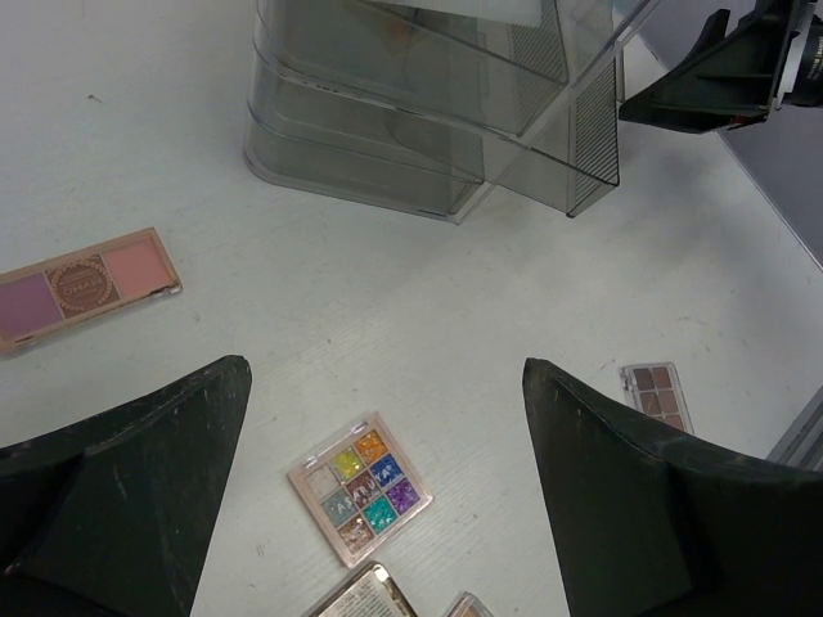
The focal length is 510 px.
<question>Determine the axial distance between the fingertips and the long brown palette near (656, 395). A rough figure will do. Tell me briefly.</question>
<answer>Estimated 139 millimeters.</answer>
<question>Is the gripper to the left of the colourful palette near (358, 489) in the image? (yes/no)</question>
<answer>No</answer>
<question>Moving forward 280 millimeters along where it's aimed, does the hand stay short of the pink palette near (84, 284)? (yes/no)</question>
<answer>No</answer>
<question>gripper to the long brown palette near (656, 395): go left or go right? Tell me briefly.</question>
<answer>Confirmed: right.</answer>
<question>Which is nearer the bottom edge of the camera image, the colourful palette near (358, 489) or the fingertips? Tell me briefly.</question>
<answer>The colourful palette near (358, 489) is closer to the bottom edge than the fingertips.</answer>
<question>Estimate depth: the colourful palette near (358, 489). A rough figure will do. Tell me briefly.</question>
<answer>Its depth is about 326 millimeters.</answer>
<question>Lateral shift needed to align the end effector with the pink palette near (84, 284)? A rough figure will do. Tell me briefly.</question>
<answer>My estimate is 193 millimeters left.</answer>
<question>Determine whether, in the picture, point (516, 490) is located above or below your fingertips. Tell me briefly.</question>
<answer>Point (516, 490) appears below the fingertips in the picture.</answer>
